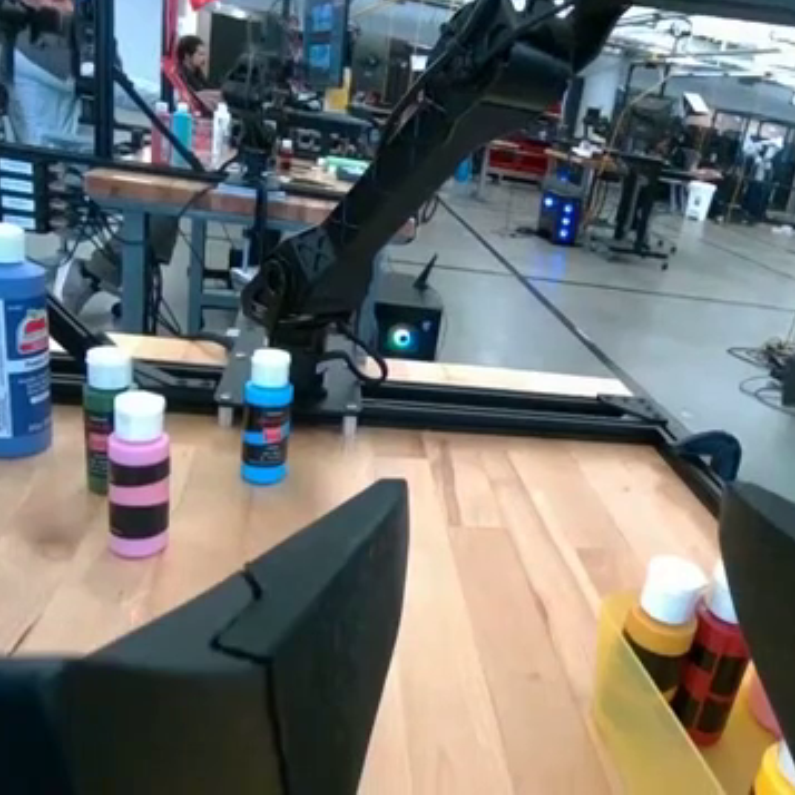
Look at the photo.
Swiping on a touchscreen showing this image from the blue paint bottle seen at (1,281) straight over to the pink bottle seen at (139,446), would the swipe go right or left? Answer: Right.
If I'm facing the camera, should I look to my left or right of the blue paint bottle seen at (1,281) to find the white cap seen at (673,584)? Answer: Left.
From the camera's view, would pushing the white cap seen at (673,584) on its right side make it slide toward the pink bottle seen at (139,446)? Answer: Yes.
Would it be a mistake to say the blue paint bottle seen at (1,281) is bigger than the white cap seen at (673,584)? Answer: No.
